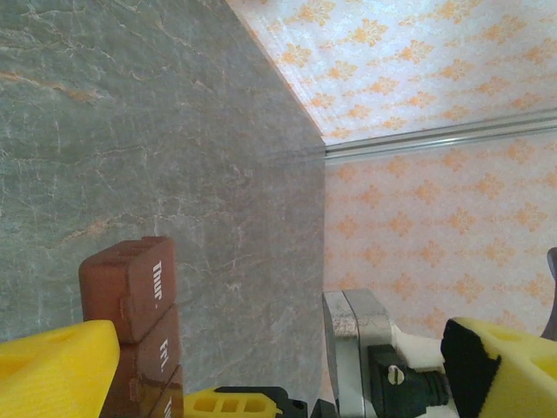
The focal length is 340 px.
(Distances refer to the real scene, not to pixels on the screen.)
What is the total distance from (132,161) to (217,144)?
0.135 meters

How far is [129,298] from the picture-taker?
0.354 ft

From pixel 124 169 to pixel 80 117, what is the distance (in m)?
0.052

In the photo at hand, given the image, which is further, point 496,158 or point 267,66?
point 496,158

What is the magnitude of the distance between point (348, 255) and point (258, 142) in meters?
0.422

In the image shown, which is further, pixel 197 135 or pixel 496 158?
pixel 496 158

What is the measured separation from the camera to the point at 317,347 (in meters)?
0.677

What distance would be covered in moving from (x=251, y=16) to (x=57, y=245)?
1.417 ft

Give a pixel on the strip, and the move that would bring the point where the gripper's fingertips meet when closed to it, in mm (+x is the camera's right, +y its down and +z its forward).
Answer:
[131,288], offset (-47, -9, 16)

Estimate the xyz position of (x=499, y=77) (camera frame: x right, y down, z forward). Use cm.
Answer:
(40.9, -23.9, 61.4)

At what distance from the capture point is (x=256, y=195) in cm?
49.6

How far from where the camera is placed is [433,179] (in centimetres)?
78.1

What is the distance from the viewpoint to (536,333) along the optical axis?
0.627m

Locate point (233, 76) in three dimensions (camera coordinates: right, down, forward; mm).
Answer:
(-55, -182, 464)

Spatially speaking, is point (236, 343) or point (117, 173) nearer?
point (117, 173)

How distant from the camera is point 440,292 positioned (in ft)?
2.341

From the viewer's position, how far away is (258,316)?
0.475m

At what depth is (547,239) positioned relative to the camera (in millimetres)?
658
